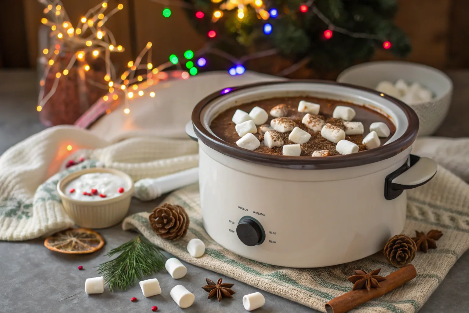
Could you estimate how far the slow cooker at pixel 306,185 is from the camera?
88.5 cm
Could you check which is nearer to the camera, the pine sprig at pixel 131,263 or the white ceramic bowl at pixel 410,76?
the pine sprig
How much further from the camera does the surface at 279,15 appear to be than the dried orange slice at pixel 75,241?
27.5 cm
